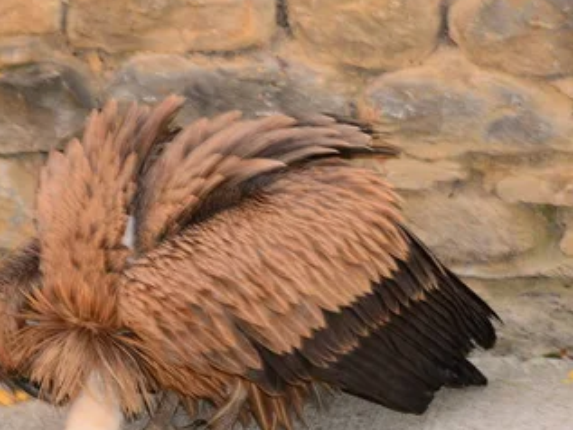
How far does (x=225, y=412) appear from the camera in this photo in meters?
4.13

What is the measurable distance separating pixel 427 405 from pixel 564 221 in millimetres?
750

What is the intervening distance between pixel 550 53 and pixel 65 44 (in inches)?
53.6

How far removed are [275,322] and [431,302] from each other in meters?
0.56

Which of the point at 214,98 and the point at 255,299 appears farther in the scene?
the point at 214,98

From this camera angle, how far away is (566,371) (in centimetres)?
472

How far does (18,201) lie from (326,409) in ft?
3.62

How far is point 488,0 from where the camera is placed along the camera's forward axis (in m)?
4.48

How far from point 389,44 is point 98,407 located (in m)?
1.36

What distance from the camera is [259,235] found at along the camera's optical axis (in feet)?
13.0

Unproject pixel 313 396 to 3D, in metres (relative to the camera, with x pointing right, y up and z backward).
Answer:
(0.07, -0.49, -4.44)

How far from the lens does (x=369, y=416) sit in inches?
177

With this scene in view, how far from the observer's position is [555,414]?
443 cm

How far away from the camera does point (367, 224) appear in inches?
163

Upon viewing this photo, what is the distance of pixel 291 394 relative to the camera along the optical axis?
4.20 m

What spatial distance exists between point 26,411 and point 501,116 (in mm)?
1576

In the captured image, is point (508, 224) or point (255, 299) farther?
point (508, 224)

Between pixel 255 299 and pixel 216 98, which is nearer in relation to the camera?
pixel 255 299

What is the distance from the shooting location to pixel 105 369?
394cm

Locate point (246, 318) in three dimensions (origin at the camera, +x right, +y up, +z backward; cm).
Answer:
(-9, -25, -390)

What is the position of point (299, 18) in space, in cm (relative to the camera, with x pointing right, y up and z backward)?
(3, 55, -459)
